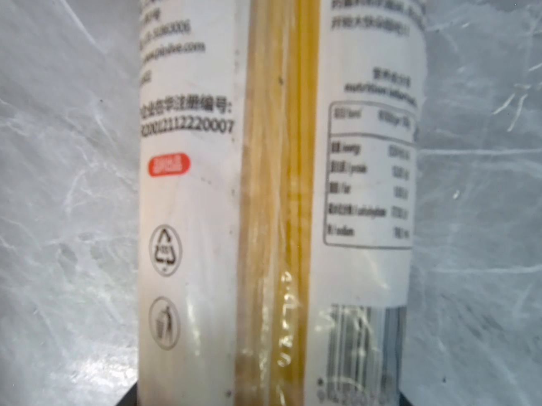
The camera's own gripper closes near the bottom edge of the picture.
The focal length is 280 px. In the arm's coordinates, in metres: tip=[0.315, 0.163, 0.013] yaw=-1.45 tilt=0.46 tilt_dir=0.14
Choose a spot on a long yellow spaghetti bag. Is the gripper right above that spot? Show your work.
Long yellow spaghetti bag: pixel (284, 71)
Going straight down, the gripper lands at: (271, 375)
Offset right in the picture ≈ 0.003 m
Offset up in the picture ≈ 0.083 m
Picture right, in the arm's axes = (cos(yaw), sin(yaw)) = (cos(-1.45), sin(-1.45)) = (0.121, -0.993)
Picture up, in the arm's axes = (-sin(yaw), cos(yaw)) = (0.993, 0.121)
Move = offset right * picture right + offset up * picture up = 0.003 * (0.121, -0.993) + 0.083 * (0.993, 0.121) = (0.083, 0.007) m
Goal = tip + move = (0.315, 0.163) + (0.083, 0.007) = (0.398, 0.170) m
Distance to move = sqrt(0.083^2 + 0.007^2) = 0.083 m
Lined up (within 0.02 m)? 0.083 >= 0.02, so no
